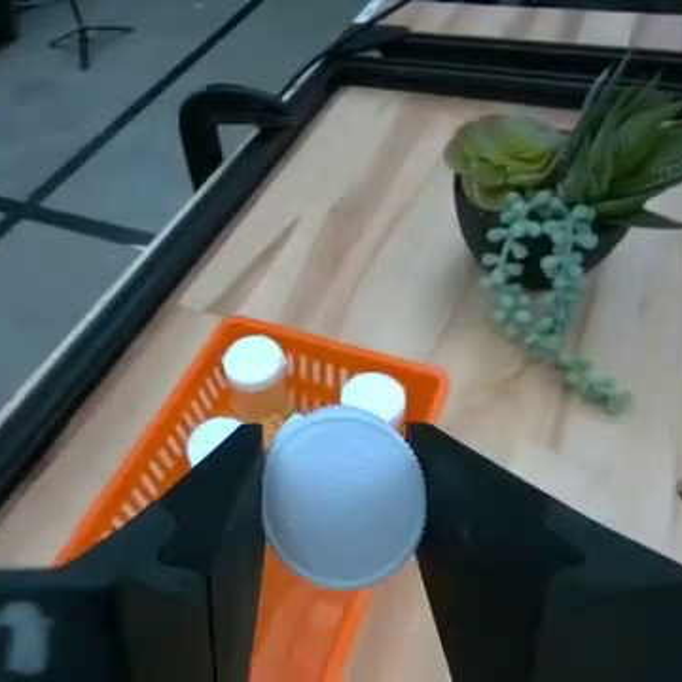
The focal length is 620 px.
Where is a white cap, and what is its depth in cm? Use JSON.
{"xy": [338, 497], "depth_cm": 9.0}
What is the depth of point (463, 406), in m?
0.319
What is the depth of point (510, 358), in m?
0.335
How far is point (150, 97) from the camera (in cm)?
228.2
